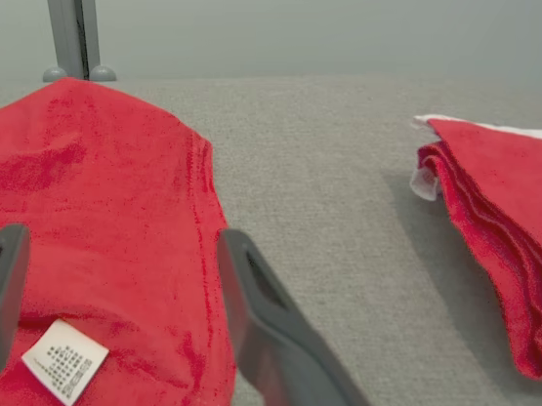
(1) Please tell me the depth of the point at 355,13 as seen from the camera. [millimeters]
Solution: 685 mm.
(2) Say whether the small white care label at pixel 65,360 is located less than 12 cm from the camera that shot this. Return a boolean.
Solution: False
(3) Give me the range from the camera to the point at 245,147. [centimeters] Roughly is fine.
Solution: 32 cm.
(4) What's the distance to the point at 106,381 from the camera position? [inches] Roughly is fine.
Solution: 7 in.
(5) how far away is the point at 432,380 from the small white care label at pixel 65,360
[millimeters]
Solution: 147 mm.
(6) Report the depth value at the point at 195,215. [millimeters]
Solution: 252 mm.
